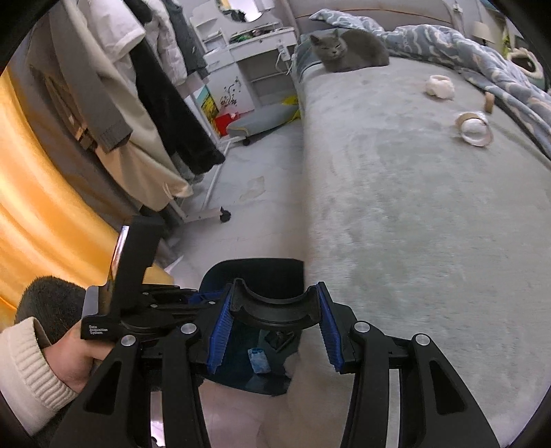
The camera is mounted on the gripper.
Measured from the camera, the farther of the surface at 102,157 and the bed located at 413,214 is the surface at 102,157.
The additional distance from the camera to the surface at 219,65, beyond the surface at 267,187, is twenty-four centimetres.
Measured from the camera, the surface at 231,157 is one hundred twenty-three centimetres away.
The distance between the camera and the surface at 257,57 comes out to one hundred twenty-seven centimetres.
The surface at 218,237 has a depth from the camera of eighty-three centimetres.
